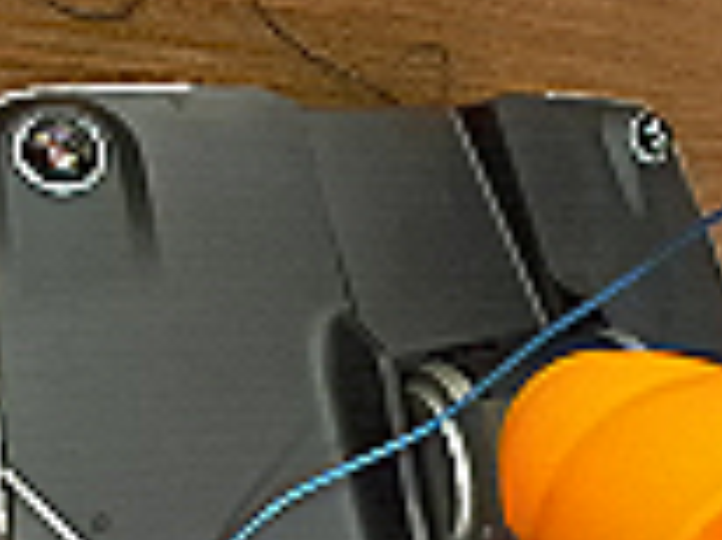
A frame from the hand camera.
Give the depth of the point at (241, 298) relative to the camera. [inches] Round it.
~17 in.
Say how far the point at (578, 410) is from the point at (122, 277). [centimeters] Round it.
~33 cm.
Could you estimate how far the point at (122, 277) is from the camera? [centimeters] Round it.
~43 cm.
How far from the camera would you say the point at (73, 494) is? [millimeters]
~370 mm.
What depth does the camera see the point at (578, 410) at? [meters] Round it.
~0.18 m.
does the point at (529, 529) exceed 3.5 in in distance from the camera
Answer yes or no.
Yes.
